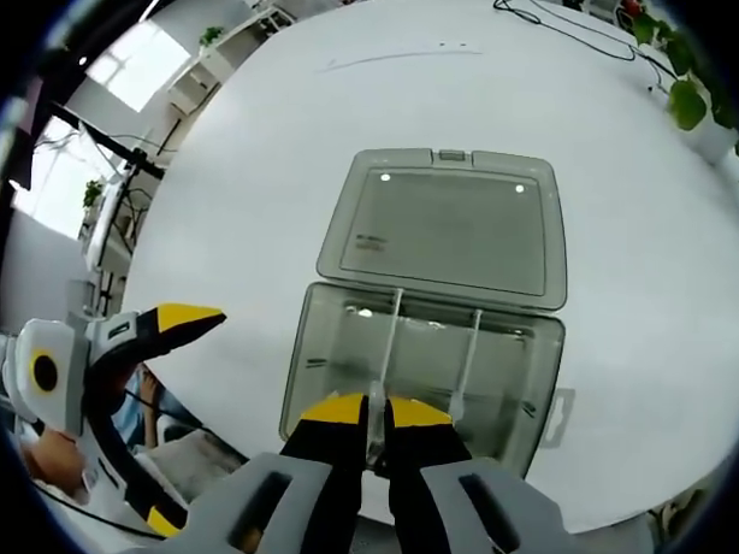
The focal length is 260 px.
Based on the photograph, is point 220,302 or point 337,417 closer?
point 337,417

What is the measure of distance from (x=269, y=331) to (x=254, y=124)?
13.98 inches

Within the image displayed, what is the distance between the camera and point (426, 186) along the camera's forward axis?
7.22 inches

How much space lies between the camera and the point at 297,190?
0.852ft

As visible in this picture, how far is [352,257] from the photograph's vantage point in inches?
7.10

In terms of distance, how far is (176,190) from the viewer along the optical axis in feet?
1.336

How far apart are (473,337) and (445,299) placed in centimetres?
4.5

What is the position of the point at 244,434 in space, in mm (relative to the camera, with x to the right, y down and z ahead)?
(-133, 165, 208)

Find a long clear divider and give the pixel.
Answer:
[390, 343]

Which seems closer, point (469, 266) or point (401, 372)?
point (469, 266)

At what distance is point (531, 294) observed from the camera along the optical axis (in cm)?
13.3

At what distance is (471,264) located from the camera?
0.155m

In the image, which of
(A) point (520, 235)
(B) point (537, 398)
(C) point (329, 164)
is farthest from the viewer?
(C) point (329, 164)

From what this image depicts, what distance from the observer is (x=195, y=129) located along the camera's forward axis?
494mm

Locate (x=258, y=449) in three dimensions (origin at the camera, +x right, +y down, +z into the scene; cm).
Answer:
(-11.6, 17.6, 19.8)

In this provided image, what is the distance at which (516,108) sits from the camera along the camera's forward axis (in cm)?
19.9

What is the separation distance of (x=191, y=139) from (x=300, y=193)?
1.743ft

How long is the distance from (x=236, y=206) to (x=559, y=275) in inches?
13.77
